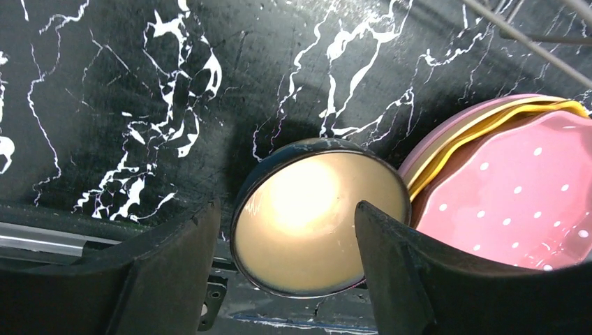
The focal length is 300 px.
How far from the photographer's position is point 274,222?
0.202 m

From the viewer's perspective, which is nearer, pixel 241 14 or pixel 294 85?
pixel 241 14

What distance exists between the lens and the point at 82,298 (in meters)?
0.052

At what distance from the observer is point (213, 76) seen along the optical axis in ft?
0.668

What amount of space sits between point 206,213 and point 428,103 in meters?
0.203

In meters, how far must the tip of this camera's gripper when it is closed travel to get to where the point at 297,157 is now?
0.033

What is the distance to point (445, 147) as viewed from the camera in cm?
21.1

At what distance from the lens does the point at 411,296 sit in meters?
0.080

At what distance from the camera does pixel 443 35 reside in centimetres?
22.1

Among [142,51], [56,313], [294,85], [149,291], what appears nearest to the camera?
[56,313]

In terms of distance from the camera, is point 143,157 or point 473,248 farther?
point 473,248

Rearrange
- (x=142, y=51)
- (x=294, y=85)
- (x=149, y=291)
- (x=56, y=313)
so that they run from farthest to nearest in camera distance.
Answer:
(x=294, y=85) > (x=142, y=51) > (x=149, y=291) > (x=56, y=313)

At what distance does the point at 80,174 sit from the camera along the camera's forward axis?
21.7cm

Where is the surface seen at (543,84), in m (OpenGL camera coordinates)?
(0.219, 0.074, -0.258)

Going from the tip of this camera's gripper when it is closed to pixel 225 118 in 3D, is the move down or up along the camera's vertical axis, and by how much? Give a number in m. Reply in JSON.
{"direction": "up", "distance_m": 0.055}

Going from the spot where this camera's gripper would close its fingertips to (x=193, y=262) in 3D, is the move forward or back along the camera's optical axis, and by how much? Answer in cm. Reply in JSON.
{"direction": "back", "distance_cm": 4.0}

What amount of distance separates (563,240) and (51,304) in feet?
1.237

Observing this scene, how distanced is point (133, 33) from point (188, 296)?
6.37 inches

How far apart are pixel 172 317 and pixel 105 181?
17.1cm

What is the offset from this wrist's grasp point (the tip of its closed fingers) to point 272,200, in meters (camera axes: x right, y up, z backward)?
(-0.009, -0.001, -0.042)

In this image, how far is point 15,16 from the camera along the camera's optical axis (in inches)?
6.63

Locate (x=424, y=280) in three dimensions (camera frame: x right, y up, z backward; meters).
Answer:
(0.032, -0.026, -0.072)

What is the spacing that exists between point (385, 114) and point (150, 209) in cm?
20.3

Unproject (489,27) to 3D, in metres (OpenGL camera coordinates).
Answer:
(0.150, 0.108, -0.225)

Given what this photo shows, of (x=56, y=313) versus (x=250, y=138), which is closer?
(x=56, y=313)

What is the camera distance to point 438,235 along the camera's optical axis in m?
0.246

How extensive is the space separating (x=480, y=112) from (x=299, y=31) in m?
0.140
